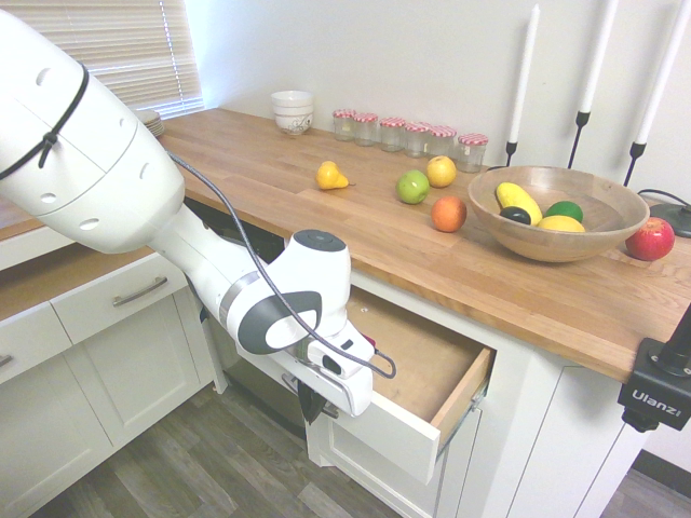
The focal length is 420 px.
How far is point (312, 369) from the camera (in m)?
0.62
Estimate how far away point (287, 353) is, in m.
0.66
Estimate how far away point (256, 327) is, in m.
0.46
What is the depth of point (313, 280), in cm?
50.5
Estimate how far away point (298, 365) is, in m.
0.65
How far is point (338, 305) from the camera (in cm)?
54.9
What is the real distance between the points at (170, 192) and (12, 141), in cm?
10.2
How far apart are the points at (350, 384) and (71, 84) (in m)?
0.44
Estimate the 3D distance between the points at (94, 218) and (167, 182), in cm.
5.9
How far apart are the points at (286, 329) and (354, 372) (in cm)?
13.8
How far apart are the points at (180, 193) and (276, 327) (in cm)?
19.0
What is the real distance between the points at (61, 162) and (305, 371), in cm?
45.3
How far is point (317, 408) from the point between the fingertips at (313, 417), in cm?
4.2
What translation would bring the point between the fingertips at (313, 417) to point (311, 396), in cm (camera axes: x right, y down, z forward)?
0.0, -4.8, -4.1
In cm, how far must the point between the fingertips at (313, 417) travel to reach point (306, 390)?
6.8
